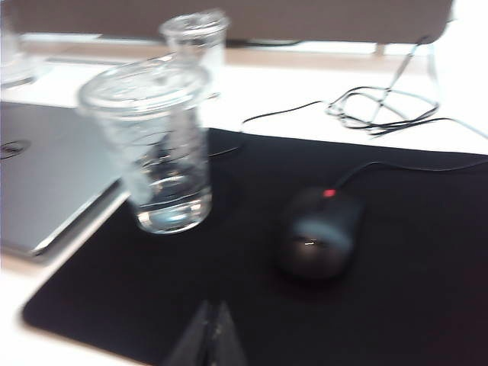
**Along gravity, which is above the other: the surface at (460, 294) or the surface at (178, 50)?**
the surface at (178, 50)

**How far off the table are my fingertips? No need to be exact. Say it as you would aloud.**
thirteen centimetres

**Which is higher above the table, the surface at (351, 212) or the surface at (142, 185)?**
the surface at (142, 185)

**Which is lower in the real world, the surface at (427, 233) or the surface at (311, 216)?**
the surface at (427, 233)

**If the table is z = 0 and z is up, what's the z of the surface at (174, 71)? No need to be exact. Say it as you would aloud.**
thirteen centimetres

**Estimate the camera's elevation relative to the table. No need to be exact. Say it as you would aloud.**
twenty-one centimetres

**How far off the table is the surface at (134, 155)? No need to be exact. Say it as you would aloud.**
nine centimetres

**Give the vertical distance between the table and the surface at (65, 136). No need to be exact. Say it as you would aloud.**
two centimetres

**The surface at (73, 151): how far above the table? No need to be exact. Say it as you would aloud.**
two centimetres

